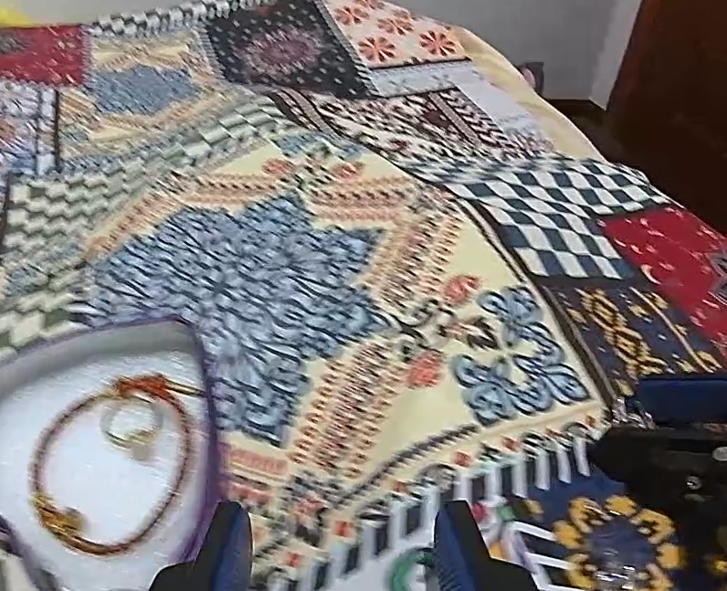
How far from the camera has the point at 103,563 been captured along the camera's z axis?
5.20 inches

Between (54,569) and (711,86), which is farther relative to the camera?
(711,86)

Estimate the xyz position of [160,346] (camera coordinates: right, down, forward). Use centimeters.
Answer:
(-6.7, 1.6, 17.7)

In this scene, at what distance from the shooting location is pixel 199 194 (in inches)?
11.29

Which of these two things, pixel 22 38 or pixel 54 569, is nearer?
pixel 54 569

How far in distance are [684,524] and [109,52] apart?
0.67m

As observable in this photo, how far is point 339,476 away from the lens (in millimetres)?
164

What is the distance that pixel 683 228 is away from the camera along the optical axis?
30.8cm

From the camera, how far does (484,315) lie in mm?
196

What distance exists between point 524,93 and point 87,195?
1.519 ft

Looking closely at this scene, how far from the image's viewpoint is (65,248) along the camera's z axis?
283 millimetres

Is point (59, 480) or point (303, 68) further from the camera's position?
point (303, 68)

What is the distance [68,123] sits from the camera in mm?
429

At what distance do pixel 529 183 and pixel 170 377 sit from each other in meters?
0.22

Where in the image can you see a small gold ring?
(130, 423)

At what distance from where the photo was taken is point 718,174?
5.207 ft

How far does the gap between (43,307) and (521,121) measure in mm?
461

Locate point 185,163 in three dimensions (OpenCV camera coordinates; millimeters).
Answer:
(-103, -80, 315)

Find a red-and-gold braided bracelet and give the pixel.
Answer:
(110, 463)
